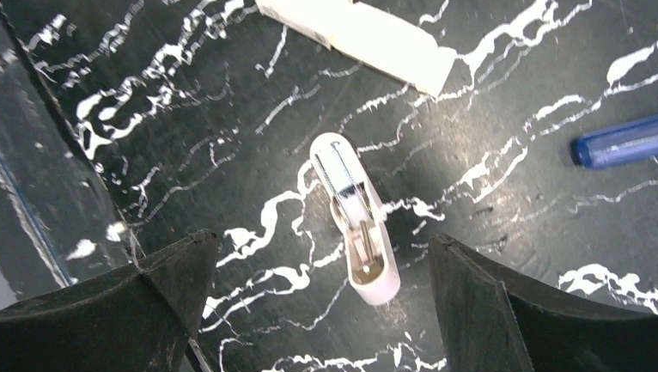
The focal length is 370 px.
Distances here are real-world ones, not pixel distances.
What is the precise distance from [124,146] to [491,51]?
0.266m

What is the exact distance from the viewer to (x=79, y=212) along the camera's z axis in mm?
304

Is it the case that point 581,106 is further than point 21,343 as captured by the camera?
Yes

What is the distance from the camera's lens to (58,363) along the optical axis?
66 mm

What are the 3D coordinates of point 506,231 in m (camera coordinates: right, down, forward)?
(0.110, 0.028, 0.226)

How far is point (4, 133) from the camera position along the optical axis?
0.313m

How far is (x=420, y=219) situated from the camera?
0.238 meters

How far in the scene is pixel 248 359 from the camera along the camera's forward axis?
275 mm

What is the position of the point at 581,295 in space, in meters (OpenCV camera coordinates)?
(0.154, 0.066, 0.219)

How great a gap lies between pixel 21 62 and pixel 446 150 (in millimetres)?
337

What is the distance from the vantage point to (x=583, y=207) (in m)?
0.215

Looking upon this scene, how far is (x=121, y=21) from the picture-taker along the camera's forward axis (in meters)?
0.278

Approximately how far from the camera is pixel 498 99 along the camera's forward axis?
22.2 cm

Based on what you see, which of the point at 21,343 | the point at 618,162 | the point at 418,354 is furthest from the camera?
the point at 418,354

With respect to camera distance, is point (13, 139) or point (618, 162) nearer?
point (618, 162)

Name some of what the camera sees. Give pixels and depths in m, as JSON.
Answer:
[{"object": "white stapler", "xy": [356, 216], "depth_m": 0.225}, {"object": "blue pen", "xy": [639, 138], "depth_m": 0.192}]

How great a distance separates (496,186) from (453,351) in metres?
0.138

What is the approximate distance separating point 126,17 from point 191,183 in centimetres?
13.0
